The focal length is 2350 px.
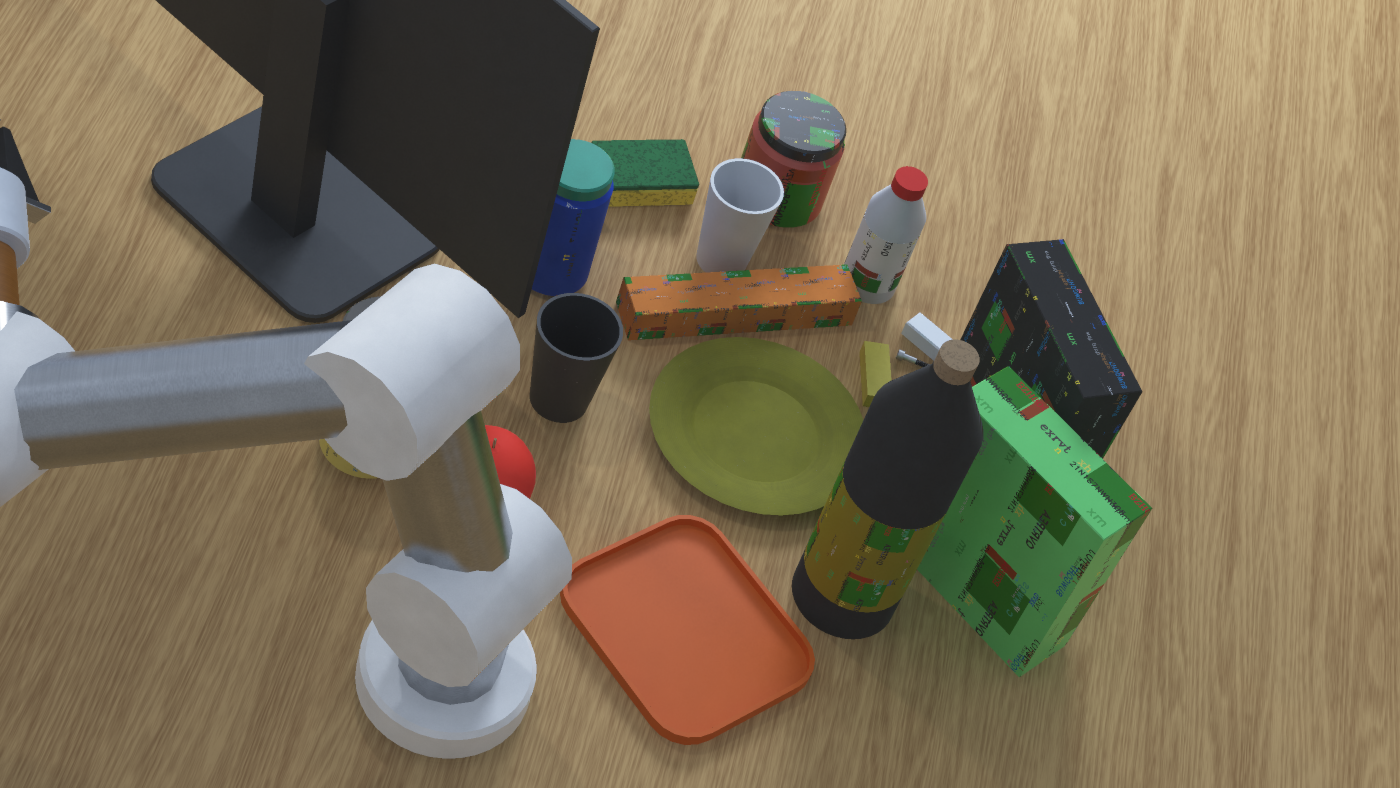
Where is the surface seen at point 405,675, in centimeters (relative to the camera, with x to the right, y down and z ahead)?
(-21.9, 20.9, 174.8)

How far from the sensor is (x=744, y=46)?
7.659 feet

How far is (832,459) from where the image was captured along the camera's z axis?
2.012m

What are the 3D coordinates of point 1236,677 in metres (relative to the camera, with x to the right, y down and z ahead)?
(0.450, 0.238, 1.977)

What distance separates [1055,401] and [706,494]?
298mm

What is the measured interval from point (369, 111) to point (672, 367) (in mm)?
343

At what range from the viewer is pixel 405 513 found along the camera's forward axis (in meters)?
1.615

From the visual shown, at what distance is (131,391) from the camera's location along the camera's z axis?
1.557 m

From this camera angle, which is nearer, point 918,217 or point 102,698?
point 102,698

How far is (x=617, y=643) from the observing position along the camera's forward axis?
185.3 cm

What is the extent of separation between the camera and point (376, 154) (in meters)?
1.930

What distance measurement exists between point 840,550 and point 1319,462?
1.838 feet

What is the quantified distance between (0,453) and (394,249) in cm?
55.9

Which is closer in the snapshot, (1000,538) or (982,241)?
(1000,538)

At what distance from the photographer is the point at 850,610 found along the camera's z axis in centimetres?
187.9

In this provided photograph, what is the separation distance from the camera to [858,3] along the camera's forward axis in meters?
2.416

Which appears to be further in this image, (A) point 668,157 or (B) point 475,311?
(A) point 668,157
